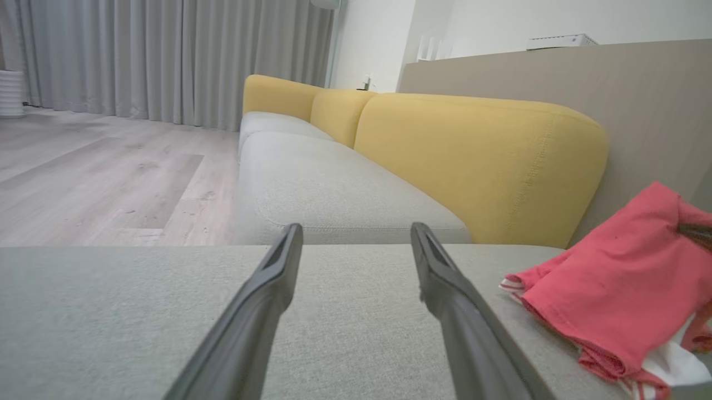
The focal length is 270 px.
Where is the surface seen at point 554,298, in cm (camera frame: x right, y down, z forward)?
(20.0, 8.7, 26.6)

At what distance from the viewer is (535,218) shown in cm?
67.1

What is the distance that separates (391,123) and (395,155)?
0.548ft

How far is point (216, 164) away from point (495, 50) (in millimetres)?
1835

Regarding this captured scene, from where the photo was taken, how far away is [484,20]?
1460mm

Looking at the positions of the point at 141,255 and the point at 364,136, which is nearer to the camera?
the point at 141,255

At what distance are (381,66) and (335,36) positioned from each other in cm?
147.6

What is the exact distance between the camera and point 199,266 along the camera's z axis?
0.292 m

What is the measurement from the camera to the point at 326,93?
2.239 meters

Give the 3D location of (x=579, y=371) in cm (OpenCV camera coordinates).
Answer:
(20.2, 14.5, 23.3)

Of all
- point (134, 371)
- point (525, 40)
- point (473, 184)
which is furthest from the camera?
point (525, 40)

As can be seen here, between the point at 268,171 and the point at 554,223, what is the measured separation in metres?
0.779

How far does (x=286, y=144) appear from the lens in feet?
3.629

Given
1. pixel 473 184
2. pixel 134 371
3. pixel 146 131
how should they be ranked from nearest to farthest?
pixel 134 371 < pixel 473 184 < pixel 146 131

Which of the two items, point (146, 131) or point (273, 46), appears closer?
point (146, 131)

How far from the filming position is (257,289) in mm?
71

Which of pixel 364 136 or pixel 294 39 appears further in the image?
pixel 294 39

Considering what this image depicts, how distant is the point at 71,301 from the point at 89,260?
0.075m

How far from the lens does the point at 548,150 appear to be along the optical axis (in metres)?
0.619

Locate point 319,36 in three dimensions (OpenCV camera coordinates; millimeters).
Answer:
(-426, -2076, 3183)

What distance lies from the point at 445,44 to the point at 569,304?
1.909 metres

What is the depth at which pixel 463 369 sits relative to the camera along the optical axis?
6.4 cm

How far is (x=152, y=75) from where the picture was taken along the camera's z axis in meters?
2.741
